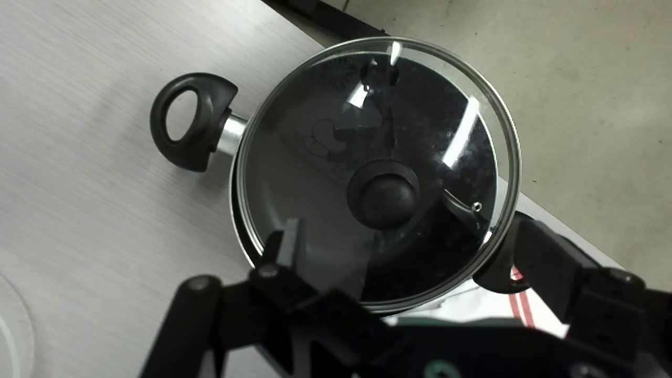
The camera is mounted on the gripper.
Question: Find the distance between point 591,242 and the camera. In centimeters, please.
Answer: 153.2 cm from the camera.

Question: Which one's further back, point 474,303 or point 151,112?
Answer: Point 474,303 is further.

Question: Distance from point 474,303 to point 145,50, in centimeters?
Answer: It's about 47.4 cm.

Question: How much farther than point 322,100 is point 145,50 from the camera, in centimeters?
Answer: Looks like 6.0 cm.

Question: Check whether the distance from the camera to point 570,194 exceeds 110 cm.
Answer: yes

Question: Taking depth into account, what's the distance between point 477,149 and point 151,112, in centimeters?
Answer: I'd say 27.7 cm.

